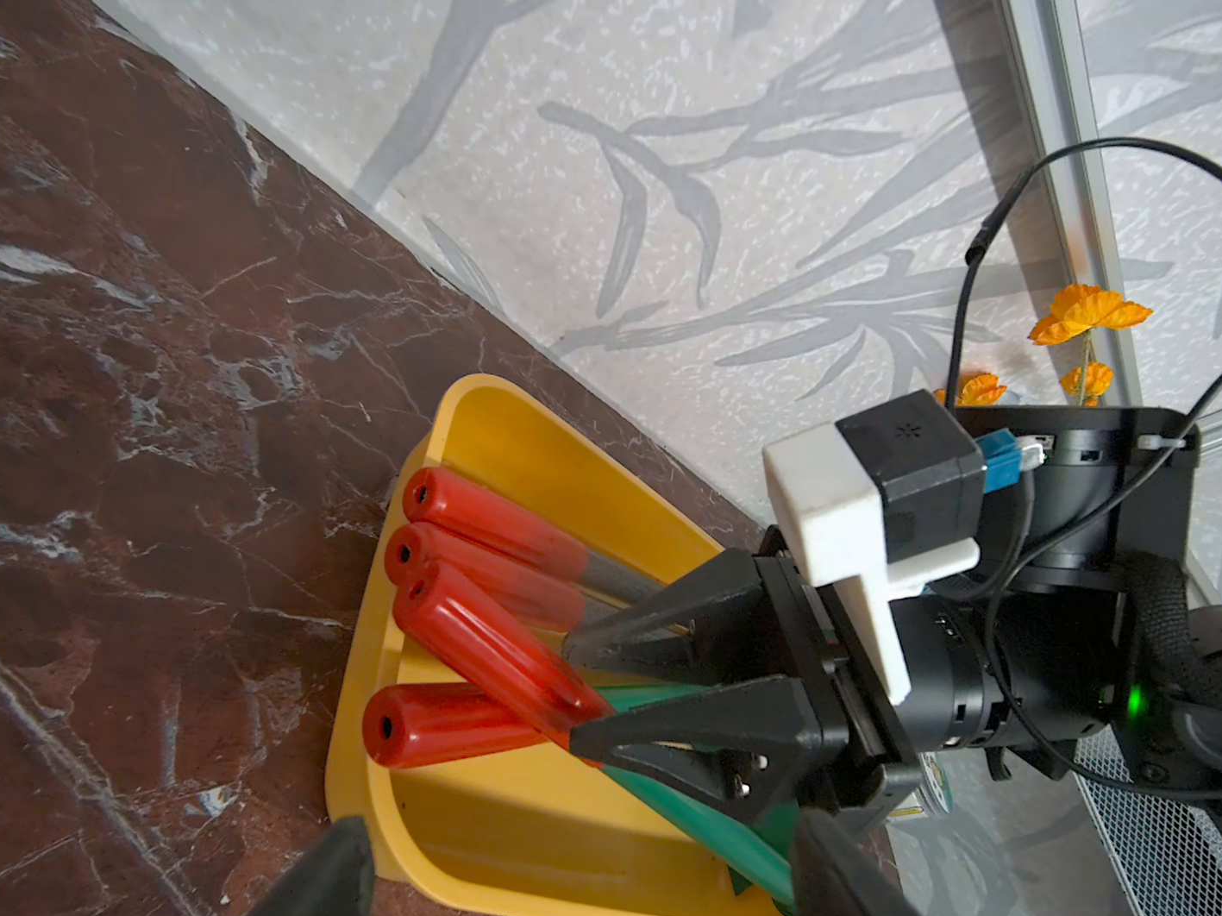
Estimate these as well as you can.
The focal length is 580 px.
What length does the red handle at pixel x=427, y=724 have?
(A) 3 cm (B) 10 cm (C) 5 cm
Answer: (C) 5 cm
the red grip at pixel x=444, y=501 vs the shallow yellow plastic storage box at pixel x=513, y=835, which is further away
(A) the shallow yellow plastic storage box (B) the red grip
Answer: (A) the shallow yellow plastic storage box
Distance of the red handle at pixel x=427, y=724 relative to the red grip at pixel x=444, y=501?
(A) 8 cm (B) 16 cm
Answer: (A) 8 cm
